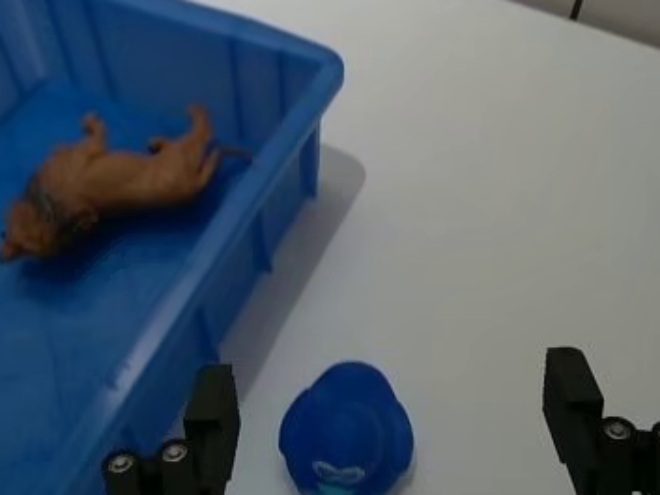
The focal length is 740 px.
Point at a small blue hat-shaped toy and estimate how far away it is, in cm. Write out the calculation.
Position in the image: (344, 430)
Edges: (290, 472), (401, 406)
Size in pixels = sqrt((401 - 290)**2 + (472 - 406)**2) = 129 px
Actual size ~ 4.5 cm
Distance = focal length * actual size / size in pixels = 740 * 4.5 / 129 = 25.8 cm
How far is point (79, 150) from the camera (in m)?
0.311
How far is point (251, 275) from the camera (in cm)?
30.6
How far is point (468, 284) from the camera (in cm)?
32.2
